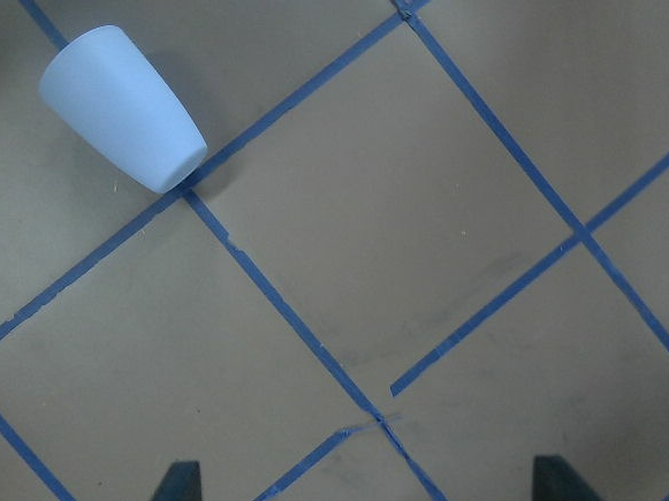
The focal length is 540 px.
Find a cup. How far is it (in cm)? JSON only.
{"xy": [103, 86], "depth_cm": 37.0}
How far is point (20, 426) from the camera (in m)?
0.44
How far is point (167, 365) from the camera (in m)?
0.45
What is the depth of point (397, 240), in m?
0.45
